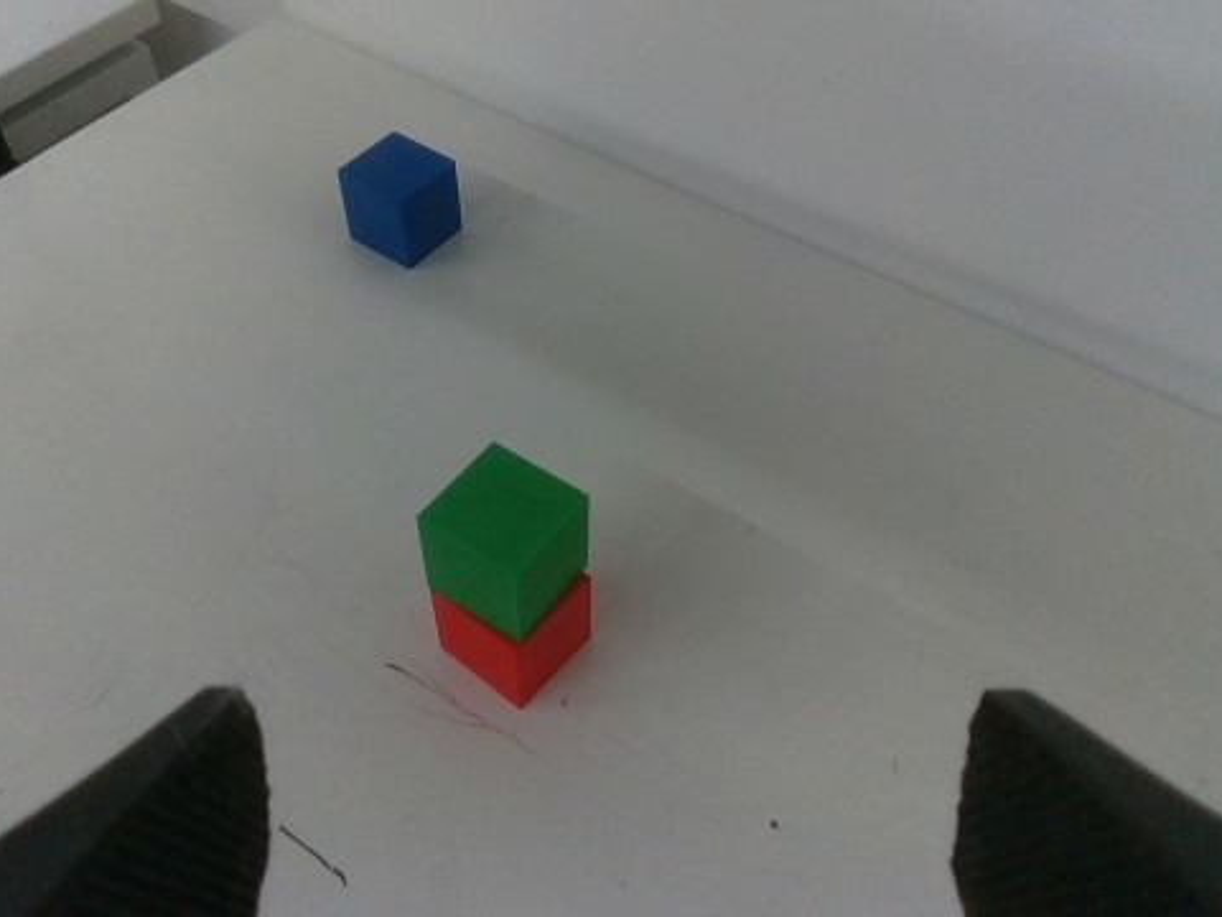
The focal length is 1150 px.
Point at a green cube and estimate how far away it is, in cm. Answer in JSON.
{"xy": [502, 520], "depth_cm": 44.9}
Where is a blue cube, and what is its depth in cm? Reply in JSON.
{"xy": [400, 199], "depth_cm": 65.9}
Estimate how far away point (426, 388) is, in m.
0.637
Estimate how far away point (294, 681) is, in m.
0.519
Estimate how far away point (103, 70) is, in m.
0.907
